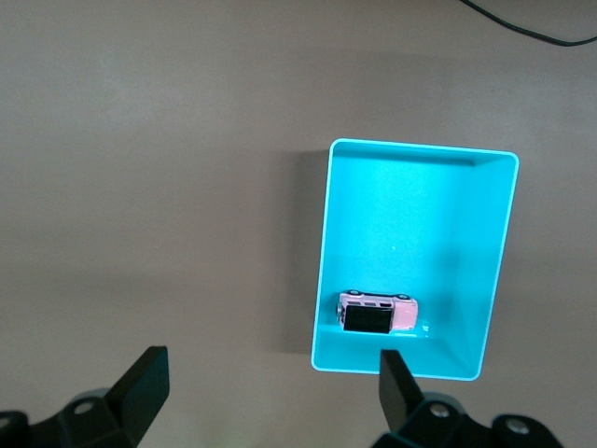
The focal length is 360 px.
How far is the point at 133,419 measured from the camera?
0.119 metres

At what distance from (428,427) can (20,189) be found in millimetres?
678

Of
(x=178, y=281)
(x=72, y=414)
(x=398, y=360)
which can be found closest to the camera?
(x=72, y=414)

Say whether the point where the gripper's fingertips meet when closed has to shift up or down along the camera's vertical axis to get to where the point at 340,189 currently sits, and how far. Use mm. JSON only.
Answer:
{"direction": "up", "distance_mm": 116}

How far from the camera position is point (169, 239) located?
576 millimetres

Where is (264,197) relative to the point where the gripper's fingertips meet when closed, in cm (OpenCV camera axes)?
(-4.6, -10.3, 40.0)

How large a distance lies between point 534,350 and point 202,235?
0.581m

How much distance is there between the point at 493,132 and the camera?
1.783 ft

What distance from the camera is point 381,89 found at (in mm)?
535

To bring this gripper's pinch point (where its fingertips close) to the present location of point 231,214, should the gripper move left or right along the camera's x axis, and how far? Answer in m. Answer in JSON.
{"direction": "left", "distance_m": 0.098}

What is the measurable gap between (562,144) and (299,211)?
41.4cm

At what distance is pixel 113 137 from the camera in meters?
0.551

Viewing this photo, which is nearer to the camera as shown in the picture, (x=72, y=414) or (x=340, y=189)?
(x=72, y=414)

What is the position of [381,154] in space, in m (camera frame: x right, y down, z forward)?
(0.123, -0.107, 0.546)

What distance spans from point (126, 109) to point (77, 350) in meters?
0.410

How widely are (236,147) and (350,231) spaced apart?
0.219 meters

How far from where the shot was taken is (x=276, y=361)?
23.95 inches

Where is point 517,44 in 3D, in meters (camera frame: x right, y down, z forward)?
(0.316, -0.265, 0.523)

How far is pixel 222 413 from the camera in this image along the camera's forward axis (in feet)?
2.052

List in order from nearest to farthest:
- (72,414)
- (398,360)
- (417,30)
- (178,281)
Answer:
(72,414), (398,360), (417,30), (178,281)

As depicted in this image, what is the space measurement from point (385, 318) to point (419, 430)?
1.484 feet

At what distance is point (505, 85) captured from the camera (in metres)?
0.532

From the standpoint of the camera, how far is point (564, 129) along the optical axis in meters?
0.541

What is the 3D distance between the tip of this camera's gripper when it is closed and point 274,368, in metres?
0.484

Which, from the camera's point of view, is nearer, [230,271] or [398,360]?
[398,360]

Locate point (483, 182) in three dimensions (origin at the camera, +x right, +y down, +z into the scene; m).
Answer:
(0.268, -0.063, 0.526)

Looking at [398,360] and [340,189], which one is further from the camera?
[340,189]
